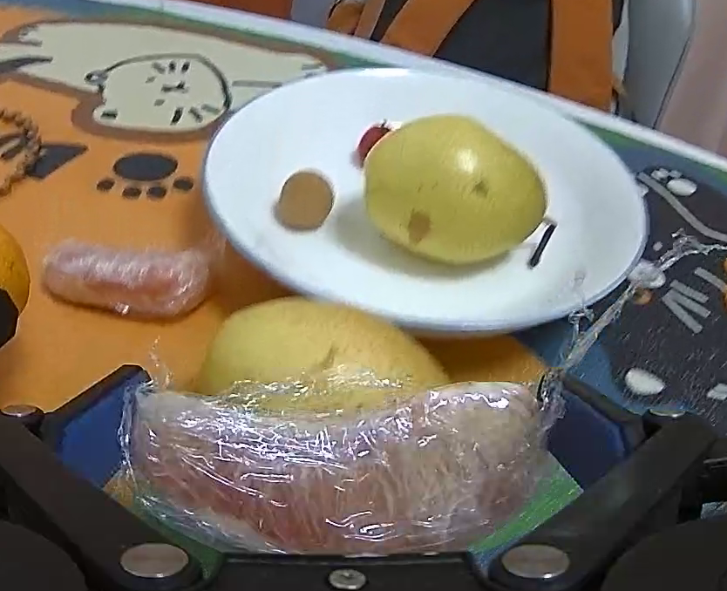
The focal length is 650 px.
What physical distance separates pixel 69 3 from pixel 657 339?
0.580 metres

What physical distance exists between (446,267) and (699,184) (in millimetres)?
209

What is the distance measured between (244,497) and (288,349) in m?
0.075

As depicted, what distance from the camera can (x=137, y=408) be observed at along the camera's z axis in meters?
0.119

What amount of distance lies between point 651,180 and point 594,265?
0.487ft

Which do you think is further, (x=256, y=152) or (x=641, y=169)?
(x=641, y=169)

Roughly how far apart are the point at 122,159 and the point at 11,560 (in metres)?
0.328

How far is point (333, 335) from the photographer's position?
0.188 meters

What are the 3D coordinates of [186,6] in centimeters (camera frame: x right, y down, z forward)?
(-16.3, -26.3, 54.0)

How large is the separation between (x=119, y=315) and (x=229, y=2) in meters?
0.912

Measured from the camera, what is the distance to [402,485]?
11.7 cm

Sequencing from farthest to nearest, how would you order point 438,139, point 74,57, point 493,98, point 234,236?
1. point 74,57
2. point 493,98
3. point 438,139
4. point 234,236

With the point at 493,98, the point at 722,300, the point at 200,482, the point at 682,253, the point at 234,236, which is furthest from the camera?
the point at 493,98

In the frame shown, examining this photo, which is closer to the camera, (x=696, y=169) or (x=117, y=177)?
(x=117, y=177)

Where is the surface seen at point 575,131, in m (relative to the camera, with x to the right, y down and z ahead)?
(0.116, -0.087, 0.332)

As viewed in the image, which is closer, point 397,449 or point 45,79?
point 397,449

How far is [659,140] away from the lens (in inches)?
16.50

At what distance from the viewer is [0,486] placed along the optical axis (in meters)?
0.076

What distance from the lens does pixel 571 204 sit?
0.314 m

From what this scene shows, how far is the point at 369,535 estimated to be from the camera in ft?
0.374

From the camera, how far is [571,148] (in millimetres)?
329

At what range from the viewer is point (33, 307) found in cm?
25.9

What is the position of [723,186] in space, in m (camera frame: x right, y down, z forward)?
(0.242, -0.067, 0.384)
